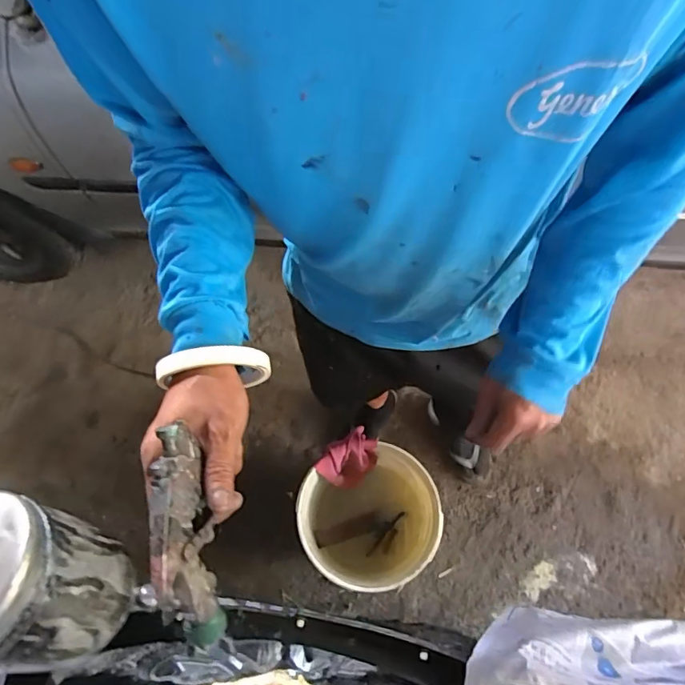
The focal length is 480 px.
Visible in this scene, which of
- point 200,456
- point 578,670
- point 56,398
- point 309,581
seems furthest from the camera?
point 56,398

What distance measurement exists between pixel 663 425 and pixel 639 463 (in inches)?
5.66

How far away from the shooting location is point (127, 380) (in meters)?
1.50

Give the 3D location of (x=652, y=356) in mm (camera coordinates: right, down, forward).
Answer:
(956, 43, 1473)

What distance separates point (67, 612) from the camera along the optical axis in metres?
0.24

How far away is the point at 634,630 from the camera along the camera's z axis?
0.63 meters

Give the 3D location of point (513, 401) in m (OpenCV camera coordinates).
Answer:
(0.166, 0.057, 0.465)

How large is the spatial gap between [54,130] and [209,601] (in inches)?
39.72

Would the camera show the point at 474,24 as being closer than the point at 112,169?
Yes

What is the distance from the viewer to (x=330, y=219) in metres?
0.41

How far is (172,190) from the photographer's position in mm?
403

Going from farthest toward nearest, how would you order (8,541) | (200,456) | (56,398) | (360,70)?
(56,398) → (200,456) → (360,70) → (8,541)

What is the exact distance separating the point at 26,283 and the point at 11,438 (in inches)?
22.64

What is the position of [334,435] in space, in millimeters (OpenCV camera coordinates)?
(-22, 270, 1384)

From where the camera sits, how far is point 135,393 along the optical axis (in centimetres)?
148.9

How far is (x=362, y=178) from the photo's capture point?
344mm

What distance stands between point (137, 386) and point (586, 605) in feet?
4.58

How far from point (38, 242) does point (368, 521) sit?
1.28m

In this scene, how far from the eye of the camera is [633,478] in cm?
132.8

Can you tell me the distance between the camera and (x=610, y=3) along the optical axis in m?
0.23

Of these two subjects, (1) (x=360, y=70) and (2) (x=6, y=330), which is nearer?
(1) (x=360, y=70)

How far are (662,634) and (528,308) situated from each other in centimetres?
51.4
